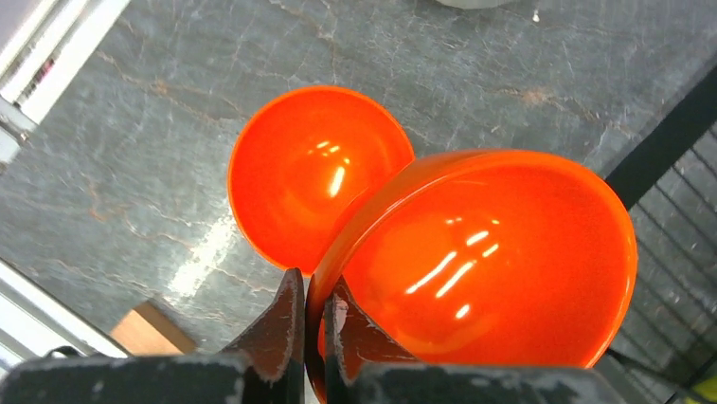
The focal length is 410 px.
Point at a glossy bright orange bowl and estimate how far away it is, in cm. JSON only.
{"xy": [322, 147], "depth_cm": 26.0}
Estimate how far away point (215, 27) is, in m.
0.285
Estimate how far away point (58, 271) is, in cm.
29.2
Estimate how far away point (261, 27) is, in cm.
28.6
